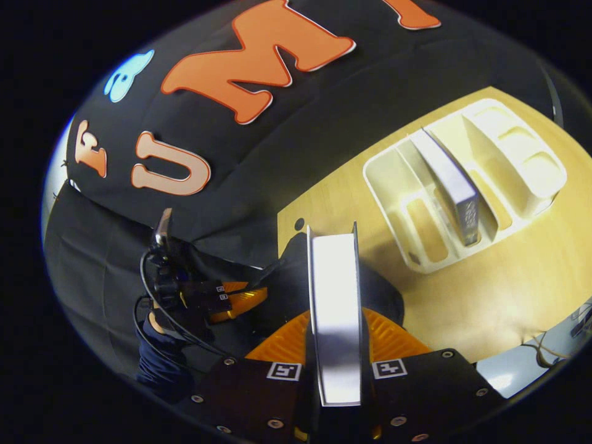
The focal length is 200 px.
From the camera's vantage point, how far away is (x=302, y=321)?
0.122 meters

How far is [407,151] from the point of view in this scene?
12.55 inches

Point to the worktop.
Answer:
[520,284]

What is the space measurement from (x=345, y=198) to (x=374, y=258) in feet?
0.832

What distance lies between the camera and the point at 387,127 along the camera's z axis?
21.00 inches

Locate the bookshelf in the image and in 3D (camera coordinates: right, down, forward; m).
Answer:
[403, 209], at (0.260, -0.035, 0.433)

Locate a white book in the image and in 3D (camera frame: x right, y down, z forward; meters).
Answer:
[334, 308], at (0.022, 0.061, 0.111)

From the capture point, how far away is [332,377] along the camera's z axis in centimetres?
9.4

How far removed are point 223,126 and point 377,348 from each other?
563 mm

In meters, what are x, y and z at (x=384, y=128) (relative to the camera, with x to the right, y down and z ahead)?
(0.273, -0.352, 0.536)

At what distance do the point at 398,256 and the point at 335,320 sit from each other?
377 millimetres

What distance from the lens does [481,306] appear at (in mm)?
219

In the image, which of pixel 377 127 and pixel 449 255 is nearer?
pixel 449 255

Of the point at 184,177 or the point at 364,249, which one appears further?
the point at 184,177

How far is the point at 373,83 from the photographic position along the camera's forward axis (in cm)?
36.6

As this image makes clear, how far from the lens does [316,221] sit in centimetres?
69.5

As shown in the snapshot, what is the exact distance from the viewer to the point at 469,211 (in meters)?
0.173

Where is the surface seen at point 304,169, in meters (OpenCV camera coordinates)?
(0.025, -0.210, 0.677)

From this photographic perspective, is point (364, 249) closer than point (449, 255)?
No

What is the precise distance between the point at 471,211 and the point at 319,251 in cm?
20.7
